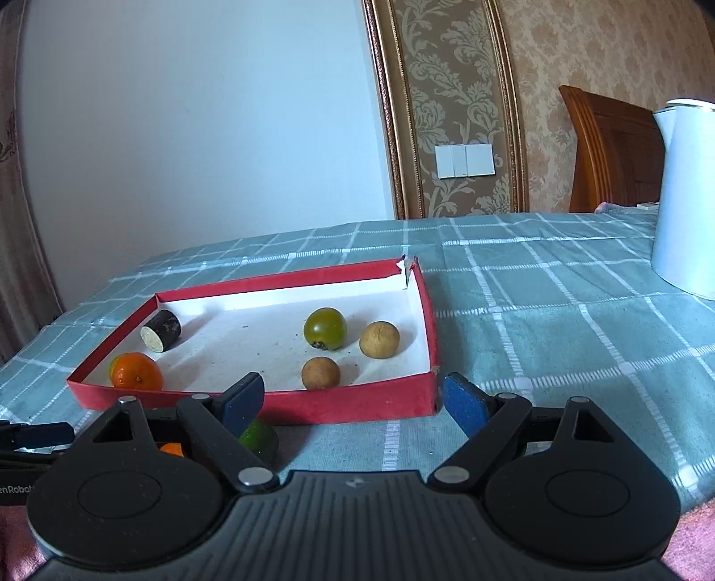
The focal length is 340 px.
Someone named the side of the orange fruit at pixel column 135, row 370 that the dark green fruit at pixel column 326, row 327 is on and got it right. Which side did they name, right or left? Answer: right
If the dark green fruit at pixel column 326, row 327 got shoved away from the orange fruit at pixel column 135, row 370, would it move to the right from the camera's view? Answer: yes
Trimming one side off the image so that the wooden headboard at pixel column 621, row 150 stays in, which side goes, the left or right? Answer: left
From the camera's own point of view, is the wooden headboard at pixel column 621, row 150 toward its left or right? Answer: right
